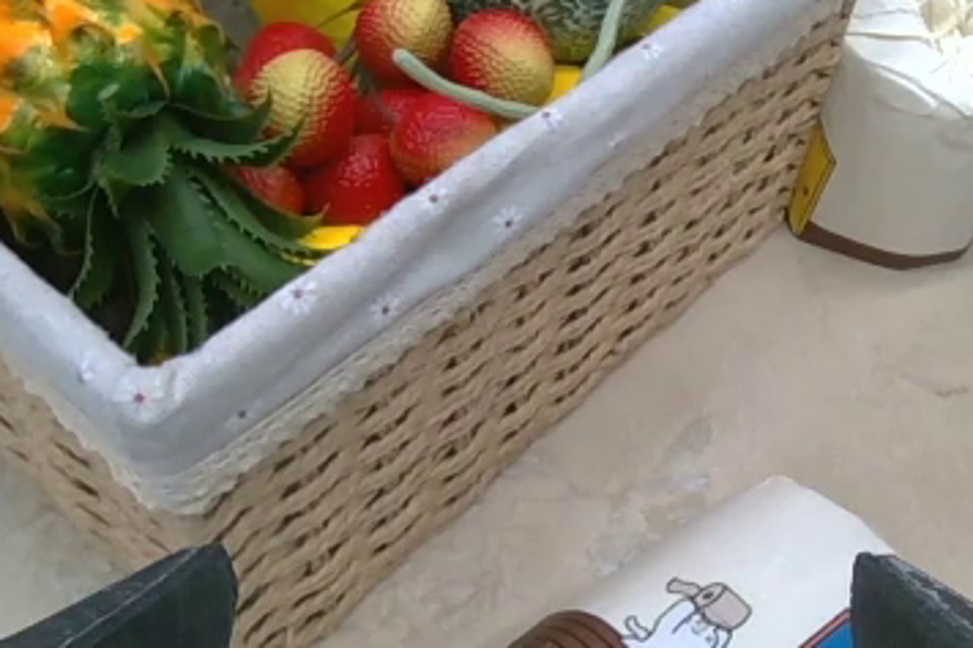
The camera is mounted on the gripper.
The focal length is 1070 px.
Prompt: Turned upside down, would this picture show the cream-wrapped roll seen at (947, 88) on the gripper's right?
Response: no

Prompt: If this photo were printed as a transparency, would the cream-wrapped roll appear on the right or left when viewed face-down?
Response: left

